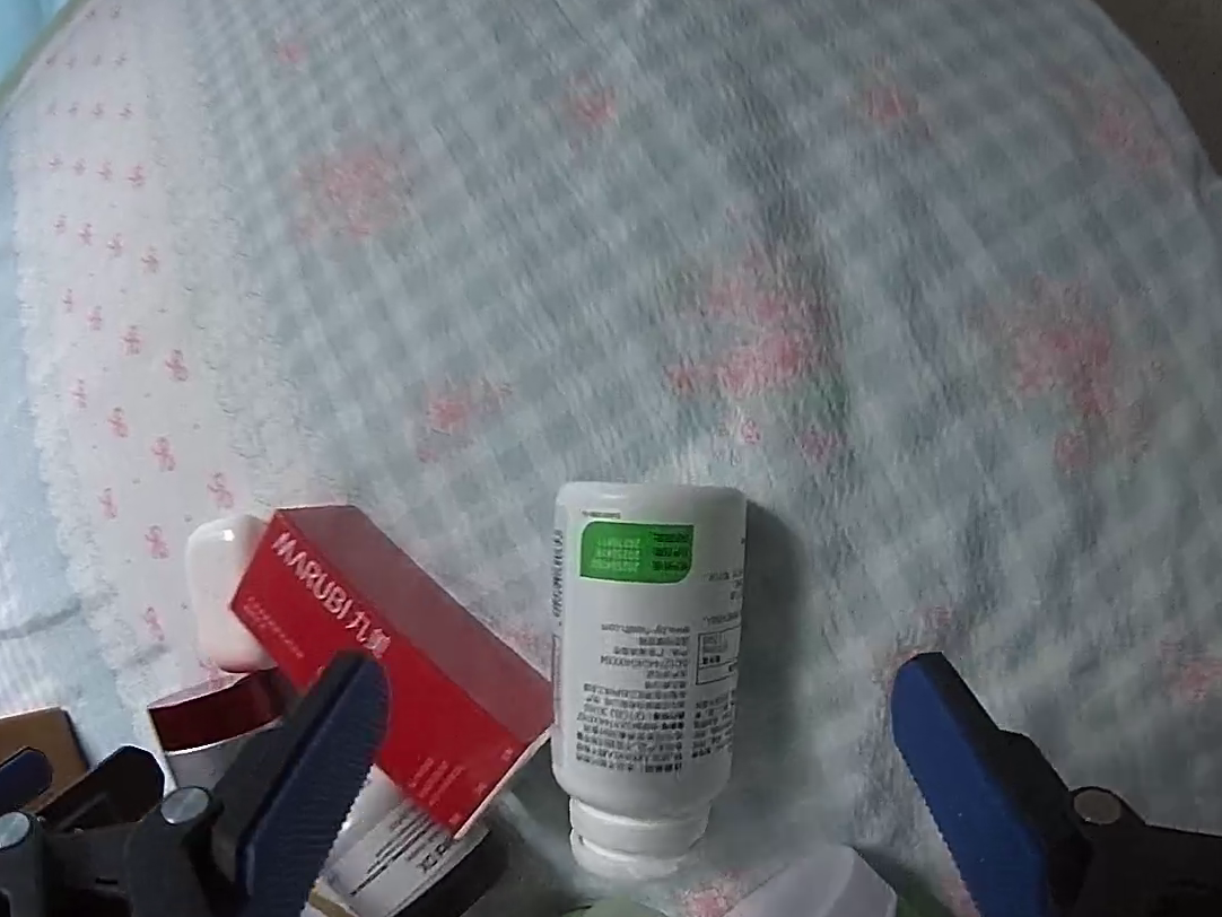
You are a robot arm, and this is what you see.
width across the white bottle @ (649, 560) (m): 0.045
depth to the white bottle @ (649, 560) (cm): 15.6
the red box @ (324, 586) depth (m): 0.184
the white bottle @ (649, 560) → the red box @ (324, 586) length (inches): 3.9
